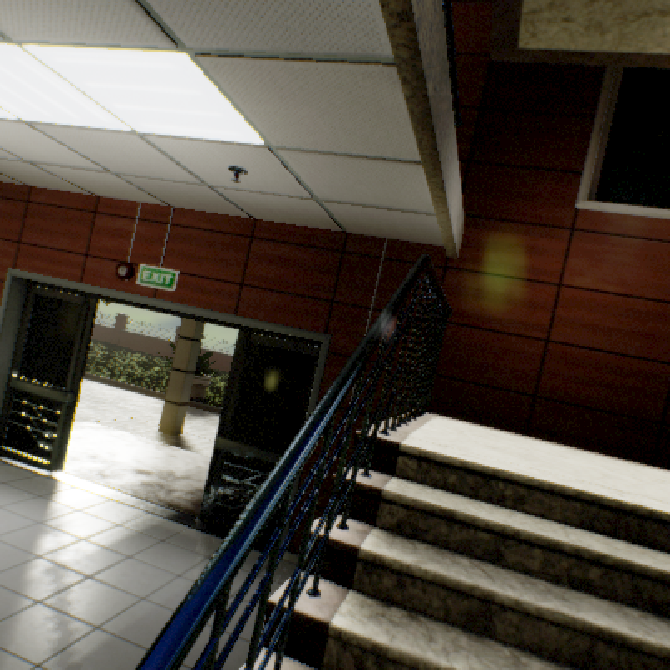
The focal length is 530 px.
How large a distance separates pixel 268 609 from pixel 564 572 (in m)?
1.19

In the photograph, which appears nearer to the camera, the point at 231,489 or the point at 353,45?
the point at 353,45

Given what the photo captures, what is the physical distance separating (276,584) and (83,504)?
7.59ft

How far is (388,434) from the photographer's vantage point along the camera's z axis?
2.77 m

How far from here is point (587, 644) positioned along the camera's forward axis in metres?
1.82

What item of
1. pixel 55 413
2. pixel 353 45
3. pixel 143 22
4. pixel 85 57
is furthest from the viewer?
pixel 55 413

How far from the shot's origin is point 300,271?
5.40m

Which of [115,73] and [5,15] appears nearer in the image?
[5,15]

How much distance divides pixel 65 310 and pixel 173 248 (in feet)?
5.82

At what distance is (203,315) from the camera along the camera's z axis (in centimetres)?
561

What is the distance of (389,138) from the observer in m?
2.89

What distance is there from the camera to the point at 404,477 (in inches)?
102

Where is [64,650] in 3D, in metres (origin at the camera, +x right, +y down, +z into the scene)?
(-1.65, 1.92, 3.10)

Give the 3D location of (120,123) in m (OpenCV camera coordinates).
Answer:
(-1.42, -1.38, 3.53)

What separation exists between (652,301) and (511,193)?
59.5 inches

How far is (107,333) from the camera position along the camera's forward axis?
1346 inches

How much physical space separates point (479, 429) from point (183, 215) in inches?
150

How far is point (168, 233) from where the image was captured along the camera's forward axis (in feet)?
19.1

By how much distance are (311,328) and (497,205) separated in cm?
208

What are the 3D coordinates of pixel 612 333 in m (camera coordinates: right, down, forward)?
(2.36, 0.00, 4.61)

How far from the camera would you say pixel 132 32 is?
2346mm

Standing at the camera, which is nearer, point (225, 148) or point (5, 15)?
point (5, 15)

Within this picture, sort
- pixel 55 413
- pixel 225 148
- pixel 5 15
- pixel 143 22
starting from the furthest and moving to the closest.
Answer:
pixel 55 413 → pixel 225 148 → pixel 5 15 → pixel 143 22
